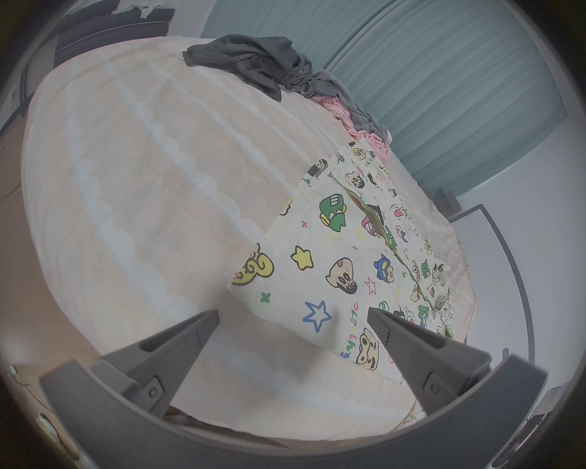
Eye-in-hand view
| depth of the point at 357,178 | 28.3 cm |
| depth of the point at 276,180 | 16.6 cm |
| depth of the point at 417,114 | 88.1 cm |
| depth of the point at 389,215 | 30.5 cm |
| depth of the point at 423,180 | 126.2 cm |
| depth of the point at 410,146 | 109.3 cm |
